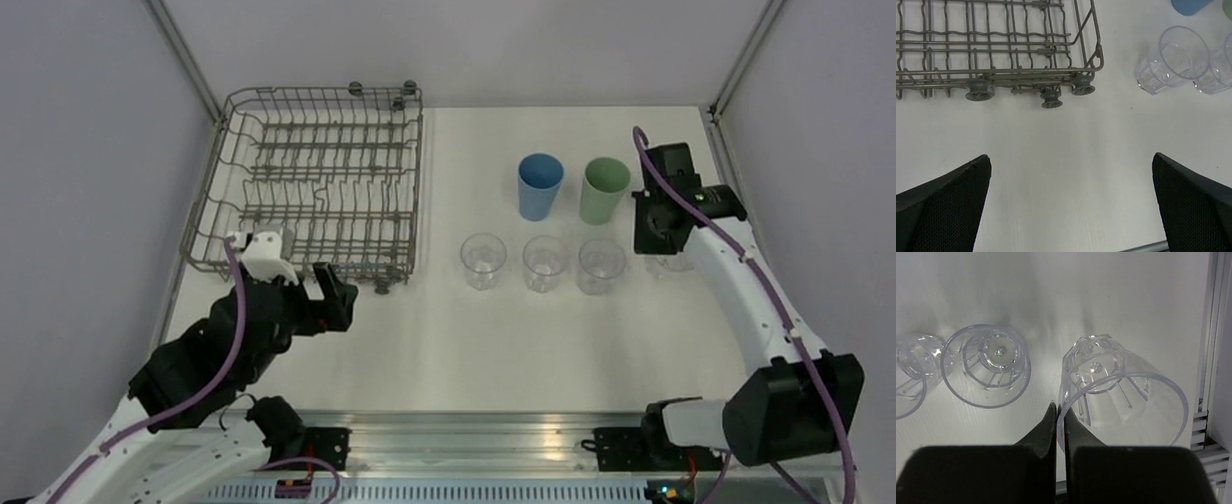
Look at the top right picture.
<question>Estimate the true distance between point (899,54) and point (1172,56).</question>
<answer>Somewhere around 397 millimeters.</answer>
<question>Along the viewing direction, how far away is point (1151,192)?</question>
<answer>About 406 millimeters from the camera.</answer>
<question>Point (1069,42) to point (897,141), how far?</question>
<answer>Somewhere around 278 millimeters.</answer>
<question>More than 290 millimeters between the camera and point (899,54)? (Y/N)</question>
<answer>Y</answer>
